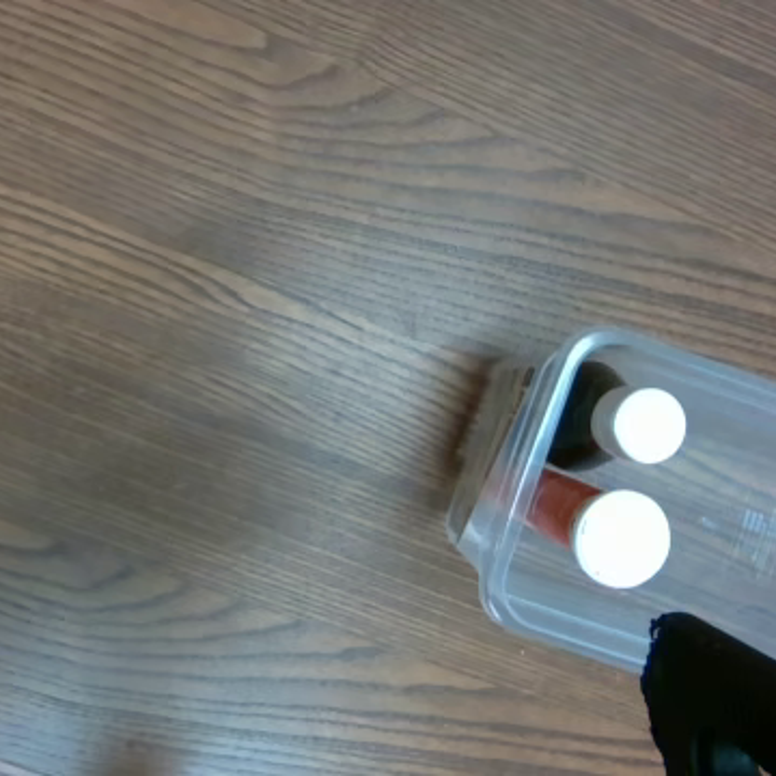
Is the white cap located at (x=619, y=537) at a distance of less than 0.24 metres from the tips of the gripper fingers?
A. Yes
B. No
A
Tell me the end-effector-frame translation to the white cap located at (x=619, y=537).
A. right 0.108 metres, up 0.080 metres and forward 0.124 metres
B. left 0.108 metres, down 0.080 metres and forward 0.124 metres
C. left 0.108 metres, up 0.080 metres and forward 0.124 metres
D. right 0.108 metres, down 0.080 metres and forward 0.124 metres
D
